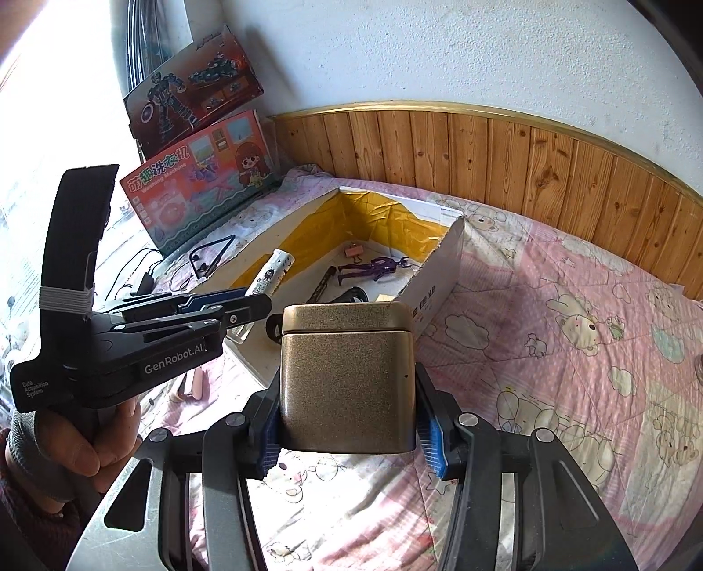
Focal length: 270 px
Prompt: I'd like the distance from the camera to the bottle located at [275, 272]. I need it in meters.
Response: approx. 0.204 m

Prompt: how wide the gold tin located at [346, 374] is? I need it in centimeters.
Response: approx. 4.5 cm

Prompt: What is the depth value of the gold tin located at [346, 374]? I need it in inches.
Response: approx. 3.3 in

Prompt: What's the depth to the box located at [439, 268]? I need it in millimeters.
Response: approx. 290 mm

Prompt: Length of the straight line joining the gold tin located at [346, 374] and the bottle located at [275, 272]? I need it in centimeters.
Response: approx. 13.9 cm

